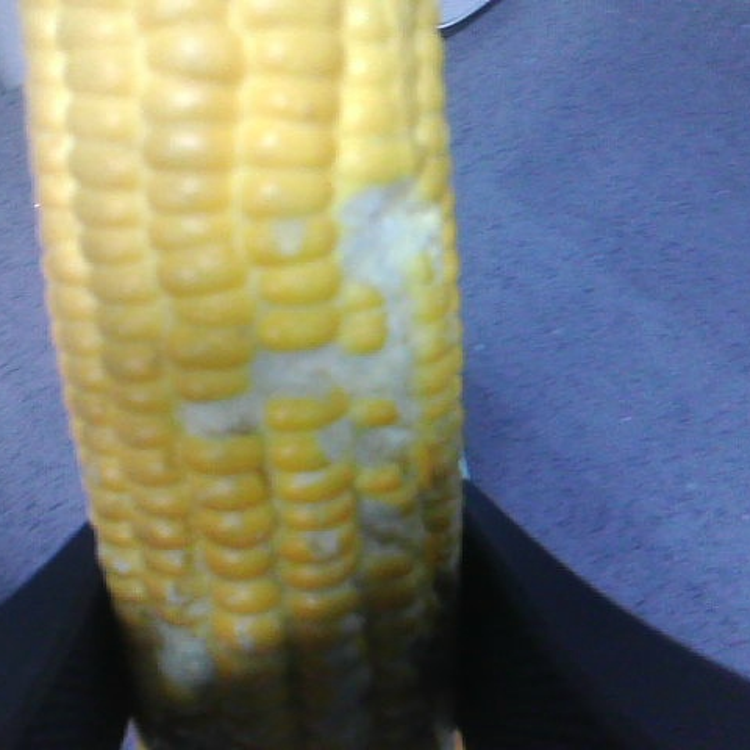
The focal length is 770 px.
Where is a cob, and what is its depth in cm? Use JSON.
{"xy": [241, 155], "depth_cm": 7.1}
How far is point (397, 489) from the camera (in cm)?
8.3
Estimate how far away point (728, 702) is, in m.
0.06
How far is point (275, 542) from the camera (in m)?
0.08
